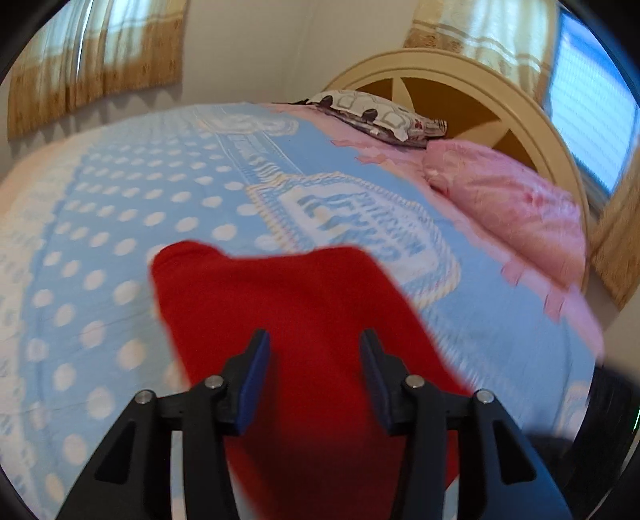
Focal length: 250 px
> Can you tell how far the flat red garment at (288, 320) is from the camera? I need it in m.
Around 0.175 metres.
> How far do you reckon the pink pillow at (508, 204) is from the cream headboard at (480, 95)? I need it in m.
0.647 metres or so.
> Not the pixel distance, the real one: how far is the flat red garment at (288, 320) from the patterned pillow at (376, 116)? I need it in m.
approx 0.936 metres
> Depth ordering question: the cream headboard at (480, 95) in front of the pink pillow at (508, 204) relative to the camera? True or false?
false
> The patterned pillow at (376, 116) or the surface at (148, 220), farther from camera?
The patterned pillow at (376, 116), it's more distant.
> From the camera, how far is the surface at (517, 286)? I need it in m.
It's roughly 0.336 metres from the lens.
